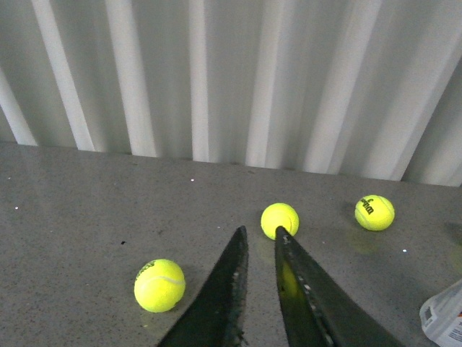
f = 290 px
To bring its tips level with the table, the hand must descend 30.7 cm.
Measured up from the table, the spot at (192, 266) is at 0.0 cm.
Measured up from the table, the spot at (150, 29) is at 29.8 cm.
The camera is 38.0 cm above the table.
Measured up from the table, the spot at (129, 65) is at 22.7 cm.
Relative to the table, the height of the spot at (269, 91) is 20.0 cm.
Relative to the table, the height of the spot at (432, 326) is 2.5 cm.
